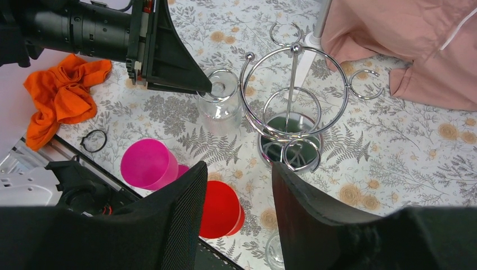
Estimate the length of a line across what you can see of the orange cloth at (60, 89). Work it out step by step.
Real size ≈ 15.2 cm
Edge pixels: (48, 69), (79, 121)
Apparent size = √((79 − 48)² + (121 − 69)²) = 61 px
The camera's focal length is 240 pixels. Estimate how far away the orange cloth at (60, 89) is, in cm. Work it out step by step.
Distance = focal length × real size ÷ apparent size = 240 × 15.2 ÷ 61 = 59.8 cm
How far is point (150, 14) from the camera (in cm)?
25.7
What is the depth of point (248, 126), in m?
0.582
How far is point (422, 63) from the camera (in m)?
0.516
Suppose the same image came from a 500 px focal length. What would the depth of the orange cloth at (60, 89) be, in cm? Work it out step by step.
Distance = focal length × real size ÷ apparent size = 500 × 15.2 ÷ 61 = 124.6 cm
